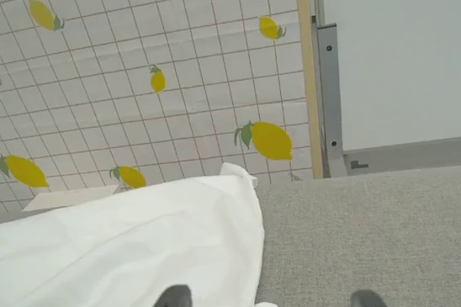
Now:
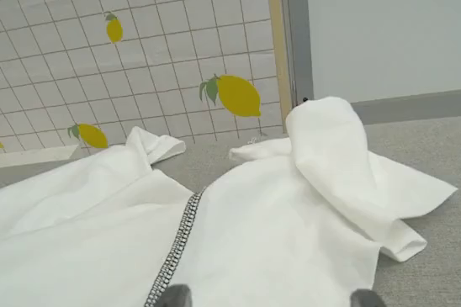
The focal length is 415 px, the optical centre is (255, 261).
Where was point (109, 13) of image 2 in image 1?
[154, 66]
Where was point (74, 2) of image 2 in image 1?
[122, 56]
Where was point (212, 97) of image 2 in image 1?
[246, 142]
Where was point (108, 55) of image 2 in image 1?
[151, 104]
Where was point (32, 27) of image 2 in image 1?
[82, 78]
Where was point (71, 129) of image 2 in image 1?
[112, 171]
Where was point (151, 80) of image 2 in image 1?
[189, 126]
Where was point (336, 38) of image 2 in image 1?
[364, 86]
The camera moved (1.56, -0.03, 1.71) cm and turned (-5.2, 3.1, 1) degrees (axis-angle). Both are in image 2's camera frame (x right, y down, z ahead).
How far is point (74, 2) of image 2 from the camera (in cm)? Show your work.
Same point in image 1: (122, 56)
Lens distortion: too large to triangulate
Estimated depth ≈ 72.4 cm
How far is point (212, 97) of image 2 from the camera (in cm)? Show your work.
Same point in image 1: (246, 142)
Lens distortion: small
Without the rotation = (246, 142) rotated by (5.2, -3.1, -1) degrees = (220, 100)
Parallax in x = 220 − 212 = 8 px, too small to triangulate
Estimated depth ≈ 83.7 cm
